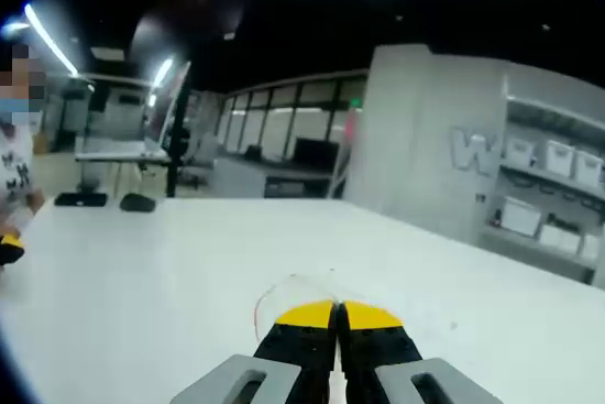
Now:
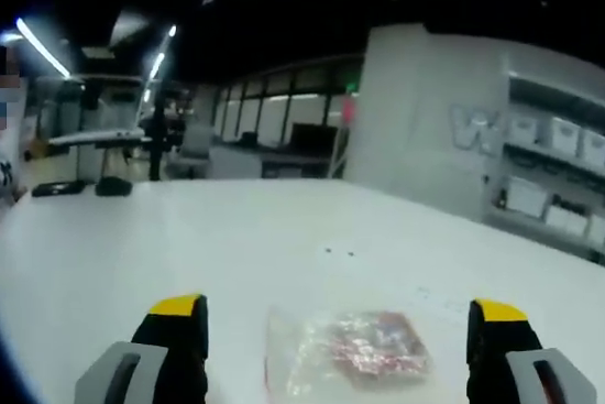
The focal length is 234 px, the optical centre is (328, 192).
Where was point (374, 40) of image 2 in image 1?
[378, 58]
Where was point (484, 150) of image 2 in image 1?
[481, 170]
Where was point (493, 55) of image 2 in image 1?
[494, 77]
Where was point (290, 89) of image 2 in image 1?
[295, 102]
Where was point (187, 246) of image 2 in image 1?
[215, 262]
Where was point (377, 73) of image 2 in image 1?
[380, 91]
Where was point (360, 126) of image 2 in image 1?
[361, 143]
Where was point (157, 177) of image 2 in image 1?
[173, 193]
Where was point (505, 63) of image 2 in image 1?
[504, 86]
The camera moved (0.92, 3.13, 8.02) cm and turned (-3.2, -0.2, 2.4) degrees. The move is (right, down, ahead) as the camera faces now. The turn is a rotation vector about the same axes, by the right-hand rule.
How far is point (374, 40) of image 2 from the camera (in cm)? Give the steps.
Match in image 1: (378, 58)
Lens distortion: too large to triangulate
Estimated depth ≈ 339.2 cm
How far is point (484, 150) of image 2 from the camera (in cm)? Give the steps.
Match in image 1: (481, 170)
Lens distortion: too large to triangulate
Estimated depth ≈ 250.4 cm
